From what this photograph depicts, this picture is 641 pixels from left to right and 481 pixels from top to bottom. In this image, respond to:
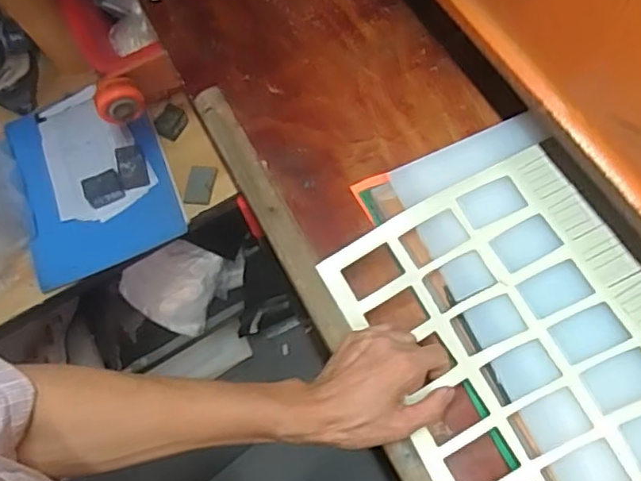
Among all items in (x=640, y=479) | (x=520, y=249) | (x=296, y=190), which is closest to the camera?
(x=640, y=479)

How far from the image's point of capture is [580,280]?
1.772 ft

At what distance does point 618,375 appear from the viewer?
1.648 feet

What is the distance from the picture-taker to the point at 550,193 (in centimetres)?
57.4

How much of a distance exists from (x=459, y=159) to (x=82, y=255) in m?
0.57

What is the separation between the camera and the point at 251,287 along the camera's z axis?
4.435 ft

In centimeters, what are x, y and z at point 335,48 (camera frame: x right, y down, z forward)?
(1.8, -23.4, 72.7)

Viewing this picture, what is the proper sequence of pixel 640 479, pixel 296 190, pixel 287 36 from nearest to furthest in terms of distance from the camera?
pixel 640 479
pixel 296 190
pixel 287 36

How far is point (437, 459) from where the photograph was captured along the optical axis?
0.51 meters

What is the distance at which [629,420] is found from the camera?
0.49 metres

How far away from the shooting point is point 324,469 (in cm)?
135.6

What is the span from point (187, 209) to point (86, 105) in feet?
0.83

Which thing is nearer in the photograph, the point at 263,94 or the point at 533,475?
the point at 533,475

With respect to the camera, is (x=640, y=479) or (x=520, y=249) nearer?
(x=640, y=479)

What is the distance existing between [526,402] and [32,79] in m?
0.91

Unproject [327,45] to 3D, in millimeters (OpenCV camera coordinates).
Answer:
(9, -238, 730)

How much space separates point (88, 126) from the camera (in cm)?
94.5

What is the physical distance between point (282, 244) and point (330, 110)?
0.599 feet

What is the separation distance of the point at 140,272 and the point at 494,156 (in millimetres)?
906

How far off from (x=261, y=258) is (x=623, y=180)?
934mm

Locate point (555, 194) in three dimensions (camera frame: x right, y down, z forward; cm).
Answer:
(22.5, -4.4, 57.3)

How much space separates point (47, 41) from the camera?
3.085 ft

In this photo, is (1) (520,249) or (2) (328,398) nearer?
(2) (328,398)
